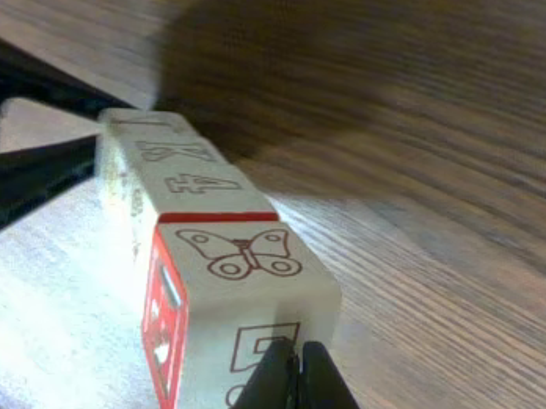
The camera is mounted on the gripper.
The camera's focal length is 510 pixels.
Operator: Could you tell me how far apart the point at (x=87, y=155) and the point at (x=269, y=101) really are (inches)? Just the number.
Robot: 3
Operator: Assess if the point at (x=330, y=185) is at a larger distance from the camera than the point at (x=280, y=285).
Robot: Yes.
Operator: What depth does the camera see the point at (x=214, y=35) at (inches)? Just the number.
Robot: 7
